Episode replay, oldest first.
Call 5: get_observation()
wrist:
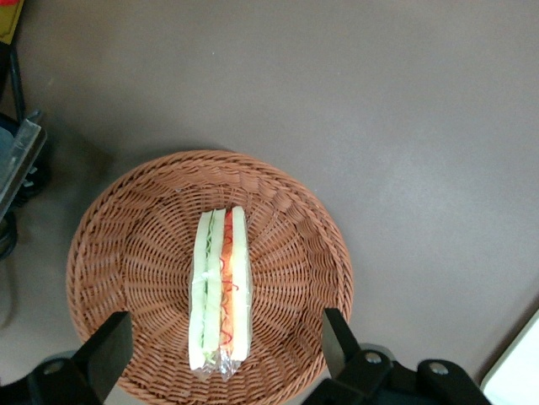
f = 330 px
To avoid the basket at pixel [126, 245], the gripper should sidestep right.
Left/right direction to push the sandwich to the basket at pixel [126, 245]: left.
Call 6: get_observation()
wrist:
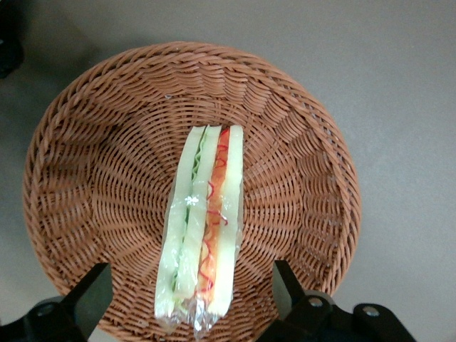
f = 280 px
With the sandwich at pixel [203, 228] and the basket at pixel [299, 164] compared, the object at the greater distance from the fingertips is the basket.
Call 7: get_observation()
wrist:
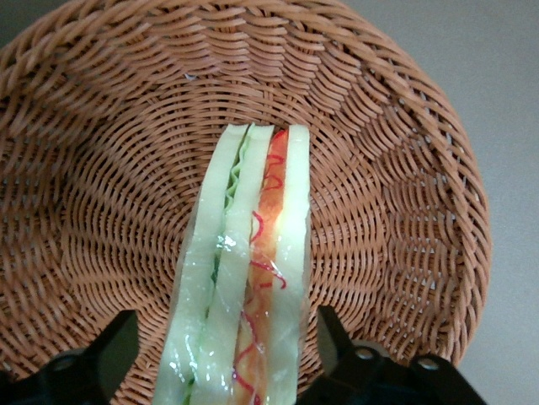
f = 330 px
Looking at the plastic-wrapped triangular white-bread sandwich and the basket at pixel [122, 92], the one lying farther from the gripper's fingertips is the basket.
